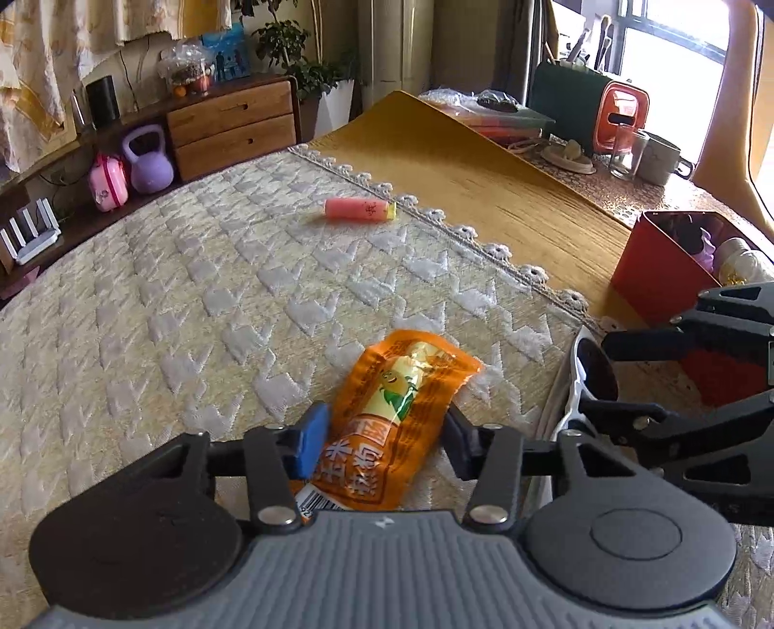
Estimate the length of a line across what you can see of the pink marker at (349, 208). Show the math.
Physical size ≈ 6.1 cm
Edge pixels: (324, 207), (395, 211)
Size in the image = sqrt((395 - 324)^2 + (211 - 207)^2) = 71 px
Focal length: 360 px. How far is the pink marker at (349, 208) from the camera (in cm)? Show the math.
Distance = focal length * physical size / size in the image = 360 * 6.1 / 71 = 30.9 cm
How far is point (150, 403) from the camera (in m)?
0.17
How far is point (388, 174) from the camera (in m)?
0.37
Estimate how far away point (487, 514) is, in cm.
5.9
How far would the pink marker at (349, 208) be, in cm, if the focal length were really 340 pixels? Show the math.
Distance = focal length * physical size / size in the image = 340 * 6.1 / 71 = 29.2 cm
